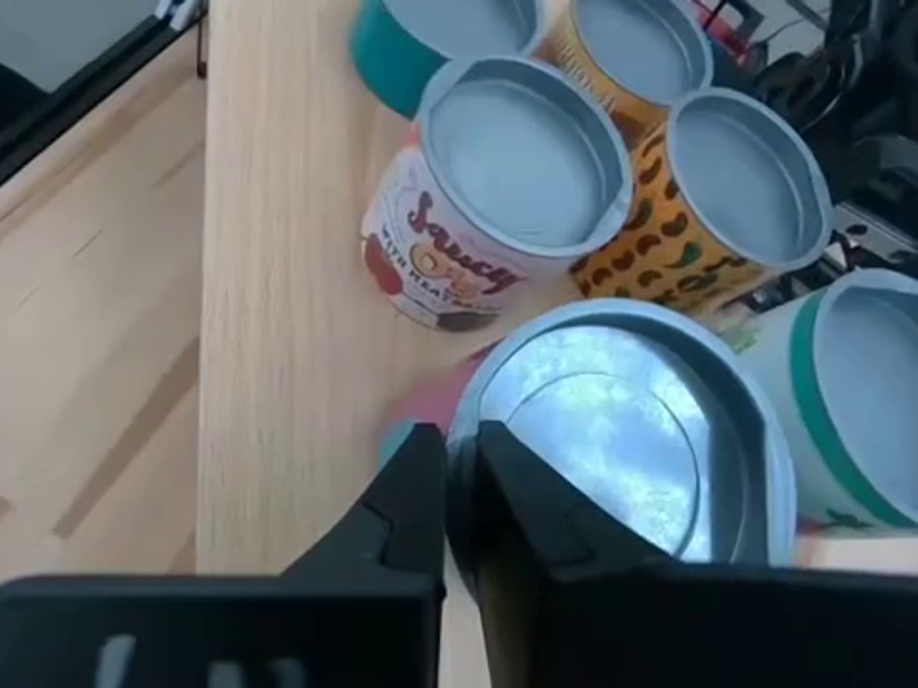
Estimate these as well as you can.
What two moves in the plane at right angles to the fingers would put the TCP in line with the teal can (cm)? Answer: 0.4 centimetres to the left, then 8.0 centimetres up
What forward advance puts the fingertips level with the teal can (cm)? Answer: around 12.8 centimetres
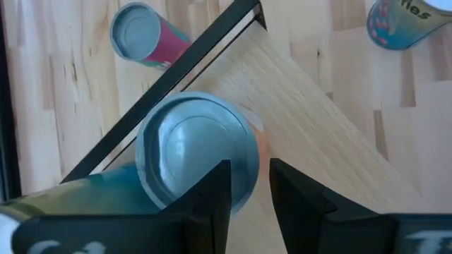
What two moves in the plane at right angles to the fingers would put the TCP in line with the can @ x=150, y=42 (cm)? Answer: 9.8 centimetres to the left, then 6.0 centimetres up
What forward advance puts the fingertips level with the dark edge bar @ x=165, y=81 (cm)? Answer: around 4.4 centimetres
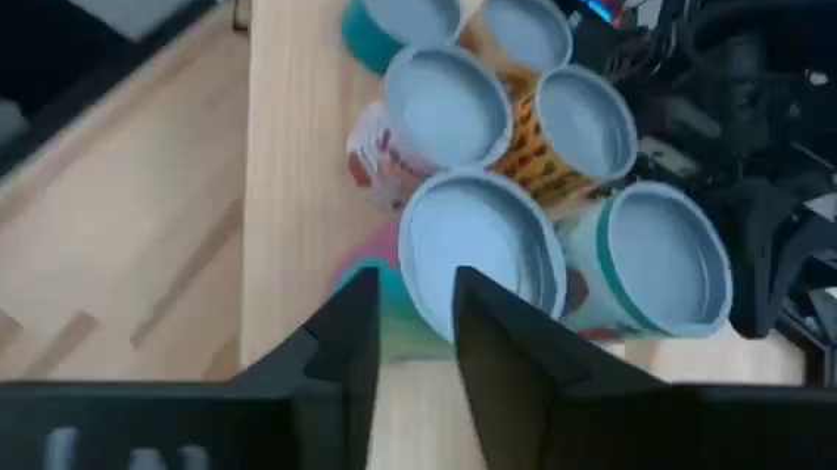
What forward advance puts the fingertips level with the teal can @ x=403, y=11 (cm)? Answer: around 17.4 centimetres
